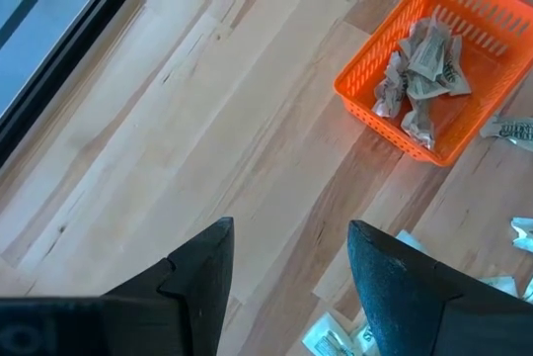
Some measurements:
fingertip aim correction toward the orange bin at pixel (508,31) ... 20.3 centimetres to the right; 8.4 centimetres up
tool tip to the orange bin at pixel (508,31) along axis ... 21.1 centimetres
